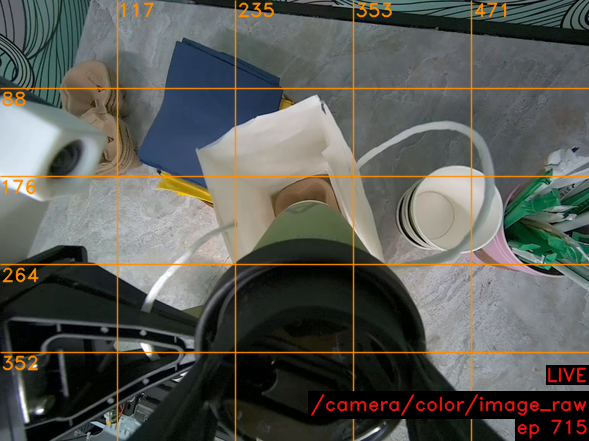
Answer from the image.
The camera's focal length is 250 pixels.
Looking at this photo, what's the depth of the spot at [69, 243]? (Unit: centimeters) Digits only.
57
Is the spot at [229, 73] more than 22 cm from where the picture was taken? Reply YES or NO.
YES
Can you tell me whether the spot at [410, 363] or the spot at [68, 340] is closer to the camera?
spot at [410, 363]
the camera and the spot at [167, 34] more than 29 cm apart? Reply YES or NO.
YES
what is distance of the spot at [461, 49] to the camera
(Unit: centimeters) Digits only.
41
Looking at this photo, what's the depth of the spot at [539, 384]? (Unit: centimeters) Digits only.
36
